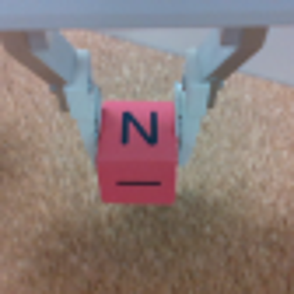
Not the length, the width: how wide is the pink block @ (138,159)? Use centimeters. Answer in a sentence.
The real-world width of the pink block @ (138,159) is close to 3.6 centimeters.

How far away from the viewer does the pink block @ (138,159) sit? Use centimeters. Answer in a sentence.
The pink block @ (138,159) has a depth from the camera of 17.0 centimeters.

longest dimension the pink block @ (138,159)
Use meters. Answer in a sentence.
Along its longest axis, the pink block @ (138,159) measures 0.051 meters.

